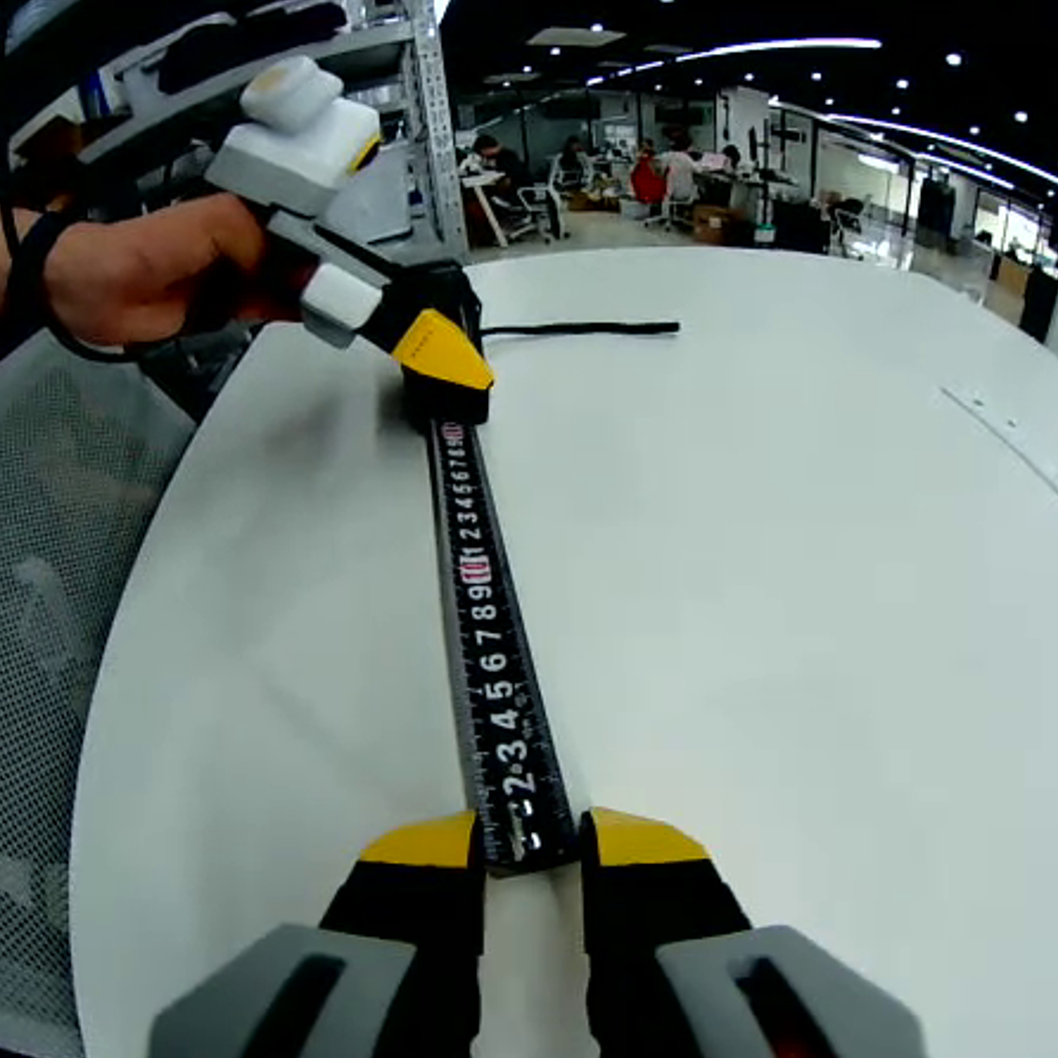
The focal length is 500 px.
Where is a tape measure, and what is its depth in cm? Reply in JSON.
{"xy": [513, 774], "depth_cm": 12.4}
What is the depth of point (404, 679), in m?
0.165
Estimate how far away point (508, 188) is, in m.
3.461
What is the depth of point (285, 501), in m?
0.240
